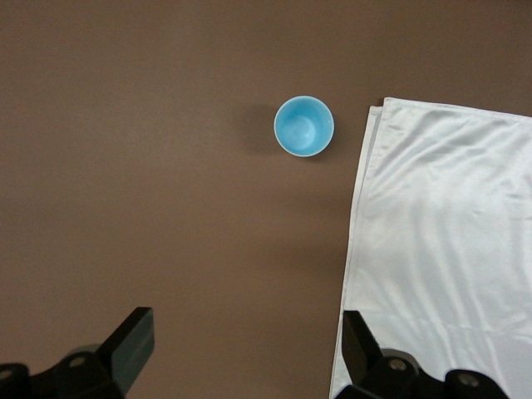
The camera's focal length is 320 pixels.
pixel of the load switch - Not in frame.
